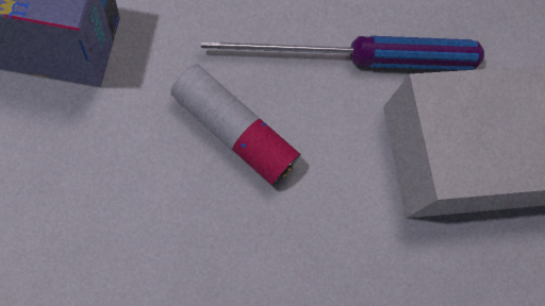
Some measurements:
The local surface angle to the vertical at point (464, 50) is 82°.
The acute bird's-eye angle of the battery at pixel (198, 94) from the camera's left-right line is 42°.
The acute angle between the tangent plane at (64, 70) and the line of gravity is 0°.
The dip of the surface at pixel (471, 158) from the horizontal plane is 0°.
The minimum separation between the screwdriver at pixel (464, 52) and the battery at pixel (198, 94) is 1.2 cm.
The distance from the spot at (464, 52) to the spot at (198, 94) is 14.4 cm.
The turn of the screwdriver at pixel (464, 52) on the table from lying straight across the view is 1°.
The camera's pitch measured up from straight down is 20°.
